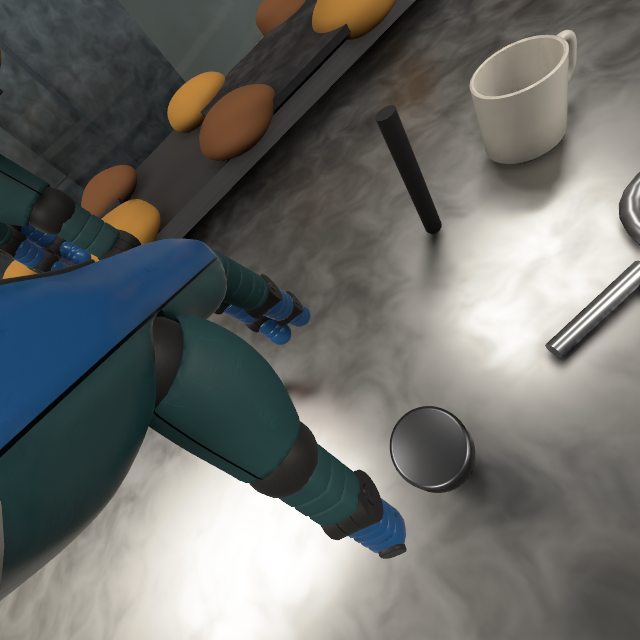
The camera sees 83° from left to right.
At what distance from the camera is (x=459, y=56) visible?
58.6cm

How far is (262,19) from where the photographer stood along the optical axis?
0.865 metres

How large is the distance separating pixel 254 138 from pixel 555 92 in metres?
0.470

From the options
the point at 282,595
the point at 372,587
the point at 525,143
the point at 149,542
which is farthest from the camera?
the point at 149,542

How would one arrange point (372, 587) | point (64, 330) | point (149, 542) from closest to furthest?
point (64, 330)
point (372, 587)
point (149, 542)

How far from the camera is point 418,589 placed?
283 mm

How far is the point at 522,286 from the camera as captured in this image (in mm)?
355

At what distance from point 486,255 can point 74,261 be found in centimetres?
38.4

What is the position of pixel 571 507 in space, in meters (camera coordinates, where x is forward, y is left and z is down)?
(0.260, -0.180, 0.134)

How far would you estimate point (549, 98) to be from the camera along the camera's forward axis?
1.183 ft

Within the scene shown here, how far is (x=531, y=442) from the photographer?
0.954ft

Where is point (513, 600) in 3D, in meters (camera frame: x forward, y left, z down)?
(0.253, -0.135, 0.196)

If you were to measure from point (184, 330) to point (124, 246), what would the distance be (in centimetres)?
14.3

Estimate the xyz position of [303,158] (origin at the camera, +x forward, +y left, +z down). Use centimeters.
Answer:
(68.8, 3.1, -30.6)

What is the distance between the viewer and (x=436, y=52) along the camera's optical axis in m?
0.626

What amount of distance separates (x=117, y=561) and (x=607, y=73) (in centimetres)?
83.3

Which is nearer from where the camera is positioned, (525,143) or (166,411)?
(166,411)

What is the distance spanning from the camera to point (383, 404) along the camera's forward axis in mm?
371

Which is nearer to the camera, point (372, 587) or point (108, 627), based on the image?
point (372, 587)

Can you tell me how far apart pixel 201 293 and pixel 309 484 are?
0.207 feet

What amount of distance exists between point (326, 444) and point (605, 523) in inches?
9.12

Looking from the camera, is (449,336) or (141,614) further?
(141,614)

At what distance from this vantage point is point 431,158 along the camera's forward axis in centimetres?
50.7
